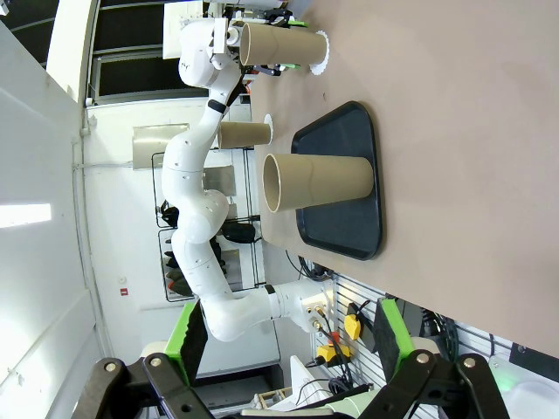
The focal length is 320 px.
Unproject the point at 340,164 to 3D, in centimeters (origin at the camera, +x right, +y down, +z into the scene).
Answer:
(8.8, -8.0, 46.3)

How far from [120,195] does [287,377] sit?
10.818 feet

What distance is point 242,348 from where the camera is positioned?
14.334ft

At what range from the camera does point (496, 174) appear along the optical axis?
0.881 ft

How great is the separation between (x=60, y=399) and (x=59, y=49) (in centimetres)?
400.0

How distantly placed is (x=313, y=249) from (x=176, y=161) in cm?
37.3

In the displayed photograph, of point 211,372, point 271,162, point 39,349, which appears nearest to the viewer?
point 271,162

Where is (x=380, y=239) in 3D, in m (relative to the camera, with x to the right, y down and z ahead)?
(0.151, 0.032, 0.467)

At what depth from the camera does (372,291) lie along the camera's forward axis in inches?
30.20

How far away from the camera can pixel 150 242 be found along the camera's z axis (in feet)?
12.819

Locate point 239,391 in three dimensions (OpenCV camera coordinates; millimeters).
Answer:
(-679, 2849, 4673)

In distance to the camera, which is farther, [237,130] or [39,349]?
[39,349]

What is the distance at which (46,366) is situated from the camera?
191.8cm

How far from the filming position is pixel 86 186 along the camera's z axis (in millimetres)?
3576

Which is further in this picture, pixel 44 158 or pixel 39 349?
pixel 44 158

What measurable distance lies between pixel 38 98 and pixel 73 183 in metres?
1.238

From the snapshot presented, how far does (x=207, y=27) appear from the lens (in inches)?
23.32

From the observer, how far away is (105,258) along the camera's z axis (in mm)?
3701

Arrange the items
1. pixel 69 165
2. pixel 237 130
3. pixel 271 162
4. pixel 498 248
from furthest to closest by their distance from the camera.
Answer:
1. pixel 69 165
2. pixel 237 130
3. pixel 271 162
4. pixel 498 248

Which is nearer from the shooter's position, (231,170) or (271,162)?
(271,162)

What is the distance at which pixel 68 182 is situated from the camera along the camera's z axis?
3.099m

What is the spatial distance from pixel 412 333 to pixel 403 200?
1.127ft

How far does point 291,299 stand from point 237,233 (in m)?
3.059
